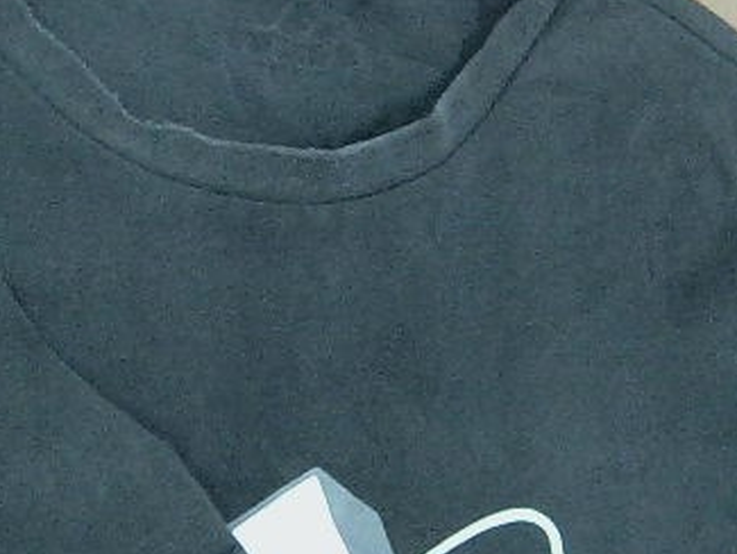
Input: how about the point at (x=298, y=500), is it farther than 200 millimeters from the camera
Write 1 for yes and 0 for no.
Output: 1
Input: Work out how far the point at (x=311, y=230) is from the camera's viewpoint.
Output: Approx. 300 millimeters
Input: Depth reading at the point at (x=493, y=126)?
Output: Approx. 336 millimeters
